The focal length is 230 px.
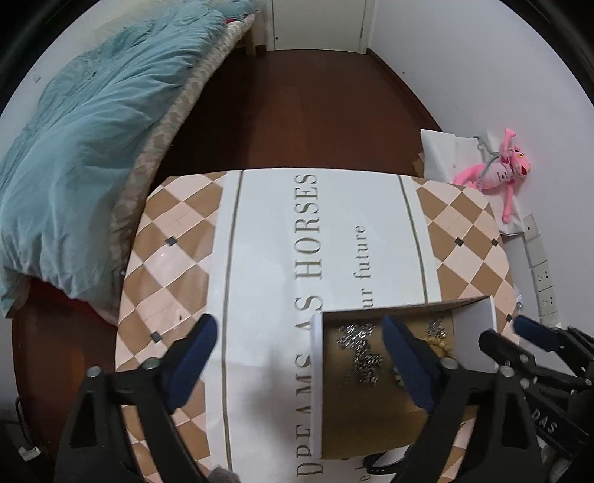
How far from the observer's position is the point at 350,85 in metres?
1.185

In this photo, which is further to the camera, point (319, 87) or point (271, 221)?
point (319, 87)

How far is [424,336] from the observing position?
0.697 ft

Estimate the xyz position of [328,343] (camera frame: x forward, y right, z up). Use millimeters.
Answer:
(216, 30, -92)

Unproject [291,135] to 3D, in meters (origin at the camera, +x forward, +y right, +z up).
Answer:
(0.960, -0.033, 0.546)

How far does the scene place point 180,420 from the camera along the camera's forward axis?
177 mm

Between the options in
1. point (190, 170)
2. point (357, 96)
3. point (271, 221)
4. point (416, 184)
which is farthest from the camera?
point (357, 96)

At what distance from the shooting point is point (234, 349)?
0.214 metres

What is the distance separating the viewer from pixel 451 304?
17.9 cm

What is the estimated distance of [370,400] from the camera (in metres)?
0.192

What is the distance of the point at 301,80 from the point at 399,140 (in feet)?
2.579

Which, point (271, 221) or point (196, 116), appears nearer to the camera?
point (271, 221)

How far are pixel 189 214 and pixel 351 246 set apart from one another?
0.209 m

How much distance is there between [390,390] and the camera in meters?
0.196

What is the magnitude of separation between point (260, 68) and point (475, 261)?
1842mm

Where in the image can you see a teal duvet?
(92, 129)

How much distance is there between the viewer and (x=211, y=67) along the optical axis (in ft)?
1.811

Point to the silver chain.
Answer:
[361, 349]

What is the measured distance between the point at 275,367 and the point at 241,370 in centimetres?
3.6
